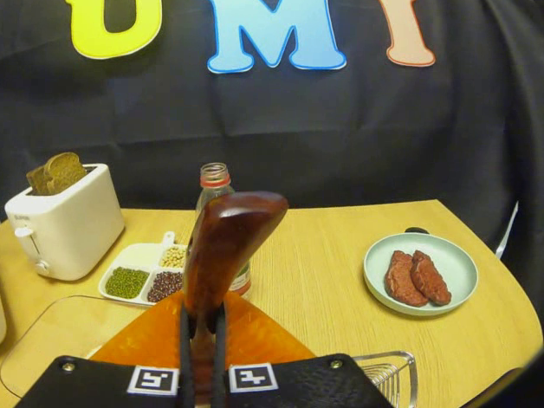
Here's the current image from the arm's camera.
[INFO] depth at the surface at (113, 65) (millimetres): 575
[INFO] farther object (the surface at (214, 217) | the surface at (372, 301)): surface at (372, 301)
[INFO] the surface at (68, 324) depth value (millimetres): 285
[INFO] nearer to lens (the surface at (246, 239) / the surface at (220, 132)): surface at (246, 239)
